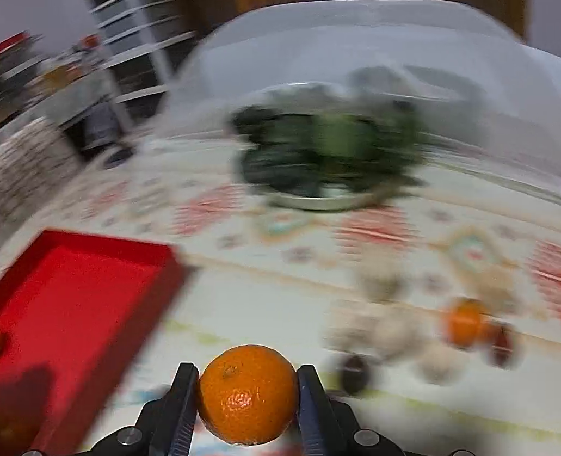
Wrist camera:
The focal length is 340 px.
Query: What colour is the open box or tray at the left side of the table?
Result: Bright red
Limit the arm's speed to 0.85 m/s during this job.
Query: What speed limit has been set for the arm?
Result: The arm's speed limit is 0.85 m/s.
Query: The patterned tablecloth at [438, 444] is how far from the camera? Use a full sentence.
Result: The estimated depth of the patterned tablecloth at [438, 444] from the camera is 6 inches.
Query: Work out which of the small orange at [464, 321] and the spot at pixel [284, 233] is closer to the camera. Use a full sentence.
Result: Of the two, the small orange at [464, 321] and the spot at pixel [284, 233], the one nearest the camera is the small orange at [464, 321].
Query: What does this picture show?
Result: A dark two-fingered gripper is at an orange above a patterned tablecloth, with a red container, scattered small produce and a plate of leafy greens around it.
